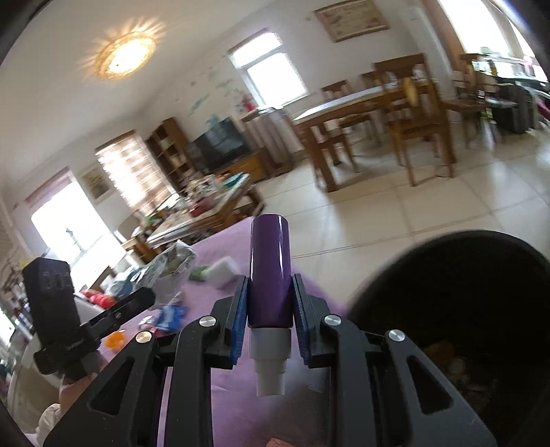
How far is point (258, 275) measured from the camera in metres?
0.105

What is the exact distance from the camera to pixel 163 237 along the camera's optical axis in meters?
2.219

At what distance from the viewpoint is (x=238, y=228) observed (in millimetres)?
457

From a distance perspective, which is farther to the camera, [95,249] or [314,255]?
[95,249]

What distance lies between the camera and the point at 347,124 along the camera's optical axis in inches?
86.41

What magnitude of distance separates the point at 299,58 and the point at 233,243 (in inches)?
125.35

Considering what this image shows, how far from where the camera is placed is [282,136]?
10.066 feet

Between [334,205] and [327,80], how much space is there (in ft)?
6.752

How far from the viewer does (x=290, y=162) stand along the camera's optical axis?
10.093 feet

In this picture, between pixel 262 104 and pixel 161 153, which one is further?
pixel 161 153

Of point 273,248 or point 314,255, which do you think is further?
point 314,255

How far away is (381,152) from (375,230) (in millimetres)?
1312

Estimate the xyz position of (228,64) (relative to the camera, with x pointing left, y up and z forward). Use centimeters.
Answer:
(66.8, 267.6, 260.4)

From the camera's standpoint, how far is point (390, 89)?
3.310ft

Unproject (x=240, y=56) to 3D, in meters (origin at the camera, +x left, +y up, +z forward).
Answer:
(0.467, 2.762, 2.510)

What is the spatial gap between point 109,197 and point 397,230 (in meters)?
4.098

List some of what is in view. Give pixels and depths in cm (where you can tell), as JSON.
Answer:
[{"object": "purple tube", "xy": [270, 271], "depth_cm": 10.4}, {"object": "black bin", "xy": [457, 309]}]

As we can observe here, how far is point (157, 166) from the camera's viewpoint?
386.8 centimetres
